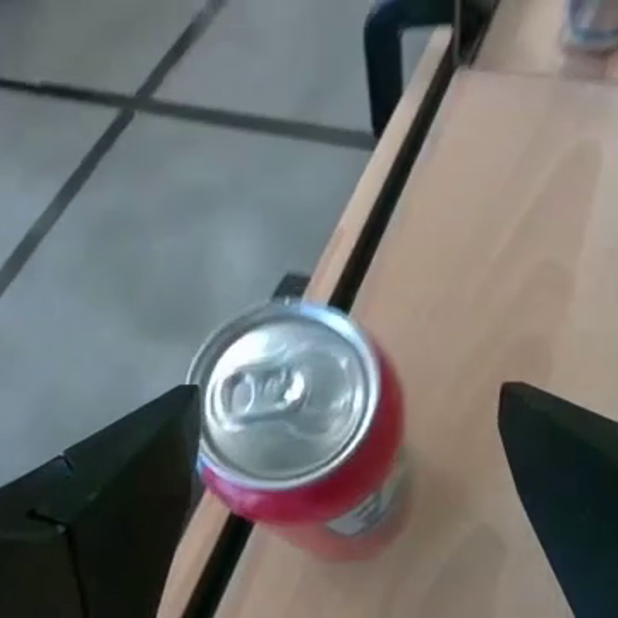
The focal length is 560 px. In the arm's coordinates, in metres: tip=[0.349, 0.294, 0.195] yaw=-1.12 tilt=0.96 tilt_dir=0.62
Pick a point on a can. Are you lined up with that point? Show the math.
Can: pixel (301, 428)
Where the gripper would land if lowered straight down: (377, 464)
Offset right in the image ≈ -0.017 m
Offset up in the image ≈ 0.008 m
Image right, in the arm's axes = (cos(yaw), sin(yaw)) = (cos(-1.12), sin(-1.12)) = (0.436, -0.900)
Image up, in the arm's axes = (-sin(yaw), cos(yaw)) = (0.900, 0.436)
Move = offset right × image right + offset up × image up = -0.017 × (0.436, -0.900) + 0.008 × (0.900, 0.436) = (0.000, 0.019) m
Target = tip + move = (0.349, 0.294) + (0.000, 0.019) = (0.349, 0.313) m
Distance to move = √(0.000² + 0.019²) = 0.019 m
Lined up (within 0.02 m)? 0.019 < 0.02, so yes
